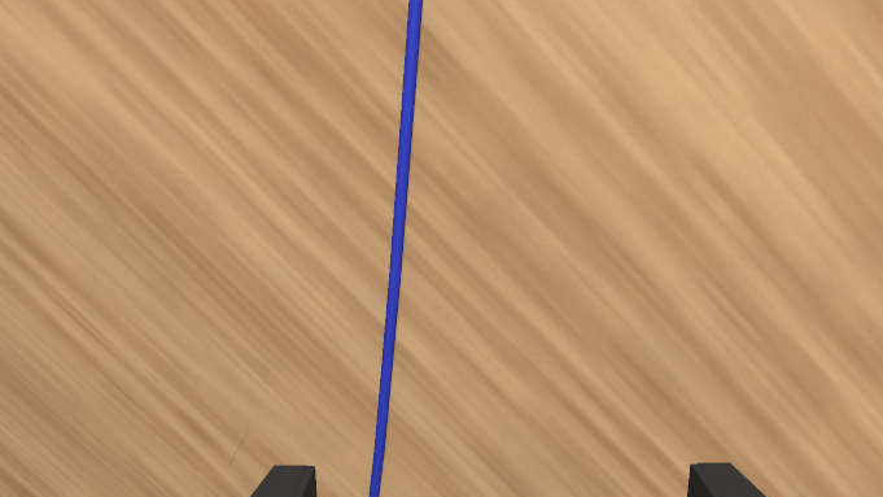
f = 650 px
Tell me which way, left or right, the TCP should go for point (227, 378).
Confirmed: left.
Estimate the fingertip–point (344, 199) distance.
Estimated at 10.5 centimetres.
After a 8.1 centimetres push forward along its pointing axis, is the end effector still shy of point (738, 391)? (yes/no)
No
